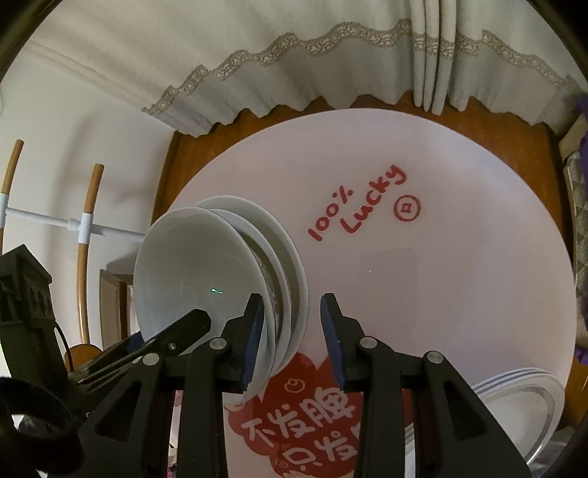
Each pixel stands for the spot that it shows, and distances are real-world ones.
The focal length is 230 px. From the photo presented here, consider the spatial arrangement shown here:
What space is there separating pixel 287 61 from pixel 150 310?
845mm

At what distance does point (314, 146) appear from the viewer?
184 mm

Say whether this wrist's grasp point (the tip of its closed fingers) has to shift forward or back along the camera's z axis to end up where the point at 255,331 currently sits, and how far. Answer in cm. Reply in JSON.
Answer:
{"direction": "back", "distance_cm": 4.2}

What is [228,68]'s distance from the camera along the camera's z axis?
0.636 meters

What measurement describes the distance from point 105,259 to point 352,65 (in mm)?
1416

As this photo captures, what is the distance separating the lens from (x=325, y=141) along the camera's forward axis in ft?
0.592

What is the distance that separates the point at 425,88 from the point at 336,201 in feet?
2.557

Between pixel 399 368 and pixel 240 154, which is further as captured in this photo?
pixel 240 154

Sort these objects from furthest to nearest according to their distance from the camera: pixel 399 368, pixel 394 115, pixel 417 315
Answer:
pixel 394 115, pixel 417 315, pixel 399 368

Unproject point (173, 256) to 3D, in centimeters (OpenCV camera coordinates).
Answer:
(-7.9, 1.0, 13.9)

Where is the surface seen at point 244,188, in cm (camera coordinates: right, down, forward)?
(-4.3, -5.0, 20.9)

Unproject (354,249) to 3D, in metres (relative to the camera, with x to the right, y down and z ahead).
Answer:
(0.047, 0.006, 0.161)

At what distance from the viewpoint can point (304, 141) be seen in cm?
18.9

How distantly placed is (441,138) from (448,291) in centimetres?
11.9

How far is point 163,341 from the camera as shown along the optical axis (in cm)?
10.9

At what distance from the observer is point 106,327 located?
0.808 meters

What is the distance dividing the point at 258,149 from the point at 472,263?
8.33 inches

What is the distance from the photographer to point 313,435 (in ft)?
0.501

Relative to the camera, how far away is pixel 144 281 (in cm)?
13.2

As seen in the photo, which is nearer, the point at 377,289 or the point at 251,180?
the point at 377,289

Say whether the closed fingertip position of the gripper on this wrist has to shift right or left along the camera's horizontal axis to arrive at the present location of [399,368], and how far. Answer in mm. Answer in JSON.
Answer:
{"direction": "right", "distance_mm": 38}

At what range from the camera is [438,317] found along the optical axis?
129 millimetres

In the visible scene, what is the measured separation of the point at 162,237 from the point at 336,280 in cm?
12.6

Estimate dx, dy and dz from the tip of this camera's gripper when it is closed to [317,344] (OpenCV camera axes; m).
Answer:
(0.020, 0.044, 0.036)

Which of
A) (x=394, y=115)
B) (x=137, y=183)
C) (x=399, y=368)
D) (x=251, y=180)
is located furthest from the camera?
(x=137, y=183)

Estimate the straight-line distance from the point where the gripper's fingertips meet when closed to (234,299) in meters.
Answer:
0.038

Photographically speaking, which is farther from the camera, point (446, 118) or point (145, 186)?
point (145, 186)
